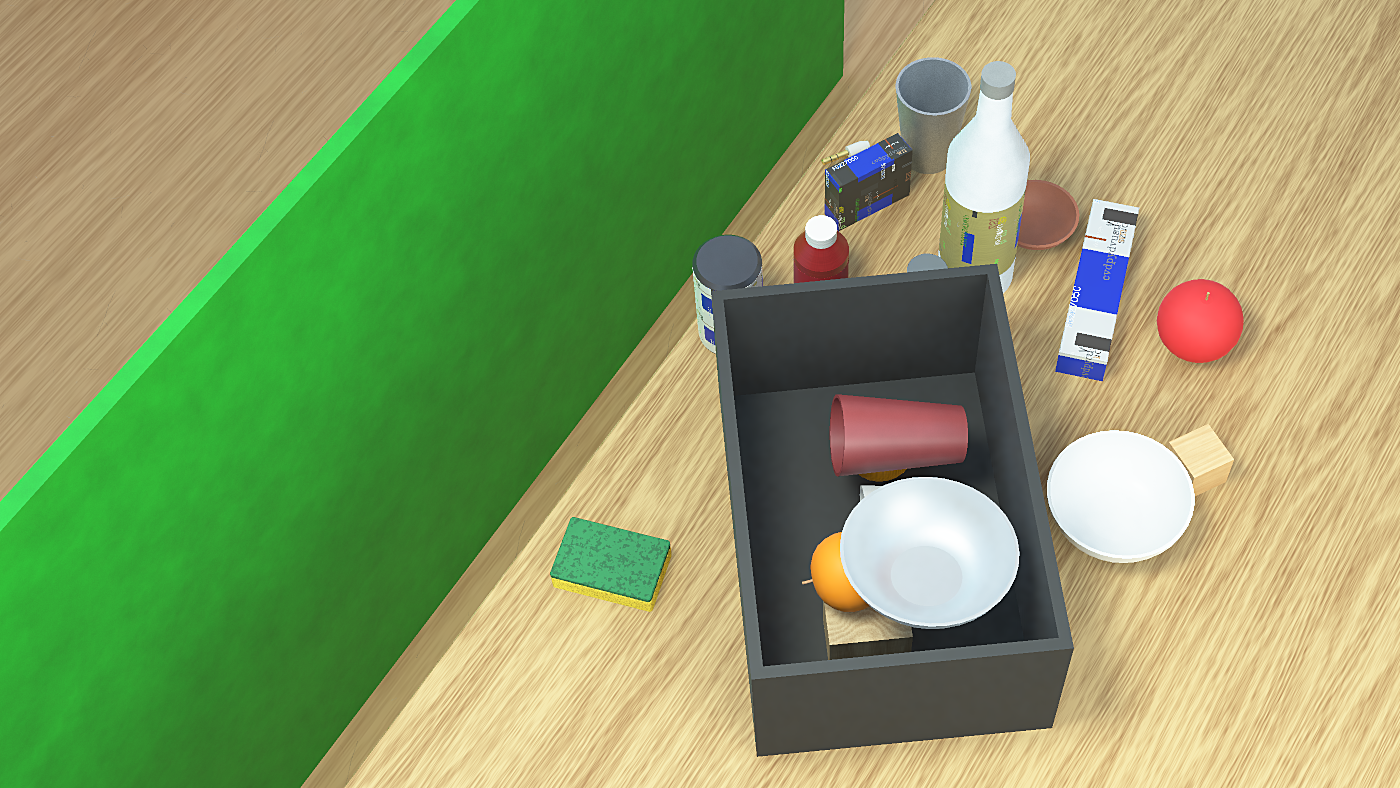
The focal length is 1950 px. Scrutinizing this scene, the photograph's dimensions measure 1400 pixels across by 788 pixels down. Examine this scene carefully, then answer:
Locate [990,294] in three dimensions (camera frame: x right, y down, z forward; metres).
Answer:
(0.261, -0.089, 1.755)

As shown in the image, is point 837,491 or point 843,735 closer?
point 843,735

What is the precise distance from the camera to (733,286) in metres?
1.827

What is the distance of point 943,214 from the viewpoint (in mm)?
1878

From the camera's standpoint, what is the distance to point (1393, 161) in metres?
2.014

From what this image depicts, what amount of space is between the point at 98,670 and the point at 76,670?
0.036 metres

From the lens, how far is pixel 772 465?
1.860 metres

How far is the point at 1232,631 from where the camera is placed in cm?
175.1

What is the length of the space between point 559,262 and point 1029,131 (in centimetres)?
60.9

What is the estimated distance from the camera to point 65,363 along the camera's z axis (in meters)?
2.737

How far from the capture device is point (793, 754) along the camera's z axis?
1.711 meters

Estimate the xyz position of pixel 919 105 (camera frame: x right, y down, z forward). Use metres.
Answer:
(0.227, -0.299, 2.023)

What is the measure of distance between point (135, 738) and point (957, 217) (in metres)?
0.977

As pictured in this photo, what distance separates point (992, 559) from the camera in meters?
1.660

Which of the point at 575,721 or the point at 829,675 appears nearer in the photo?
the point at 829,675

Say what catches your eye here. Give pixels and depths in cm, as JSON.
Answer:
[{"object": "bowl", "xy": [1120, 496], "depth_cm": 182.3}, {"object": "cup", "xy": [894, 434], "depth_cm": 172.9}]

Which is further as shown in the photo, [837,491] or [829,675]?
[837,491]

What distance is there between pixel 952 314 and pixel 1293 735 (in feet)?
1.572
